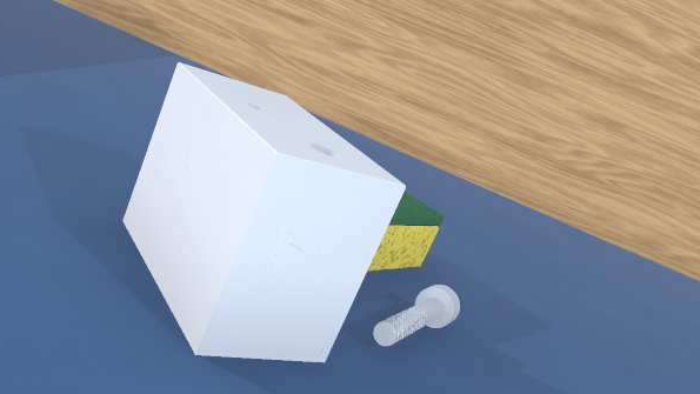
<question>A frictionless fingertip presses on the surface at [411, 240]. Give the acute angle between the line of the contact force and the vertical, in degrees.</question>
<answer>90</answer>
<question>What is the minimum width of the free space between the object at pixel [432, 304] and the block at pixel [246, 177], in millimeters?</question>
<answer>26</answer>
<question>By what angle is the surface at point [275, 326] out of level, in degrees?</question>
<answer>90</answer>
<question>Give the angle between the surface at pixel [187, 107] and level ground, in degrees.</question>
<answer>90</answer>
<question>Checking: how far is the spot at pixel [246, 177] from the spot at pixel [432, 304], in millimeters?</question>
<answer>131</answer>
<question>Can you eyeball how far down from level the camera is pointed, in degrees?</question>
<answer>14</answer>
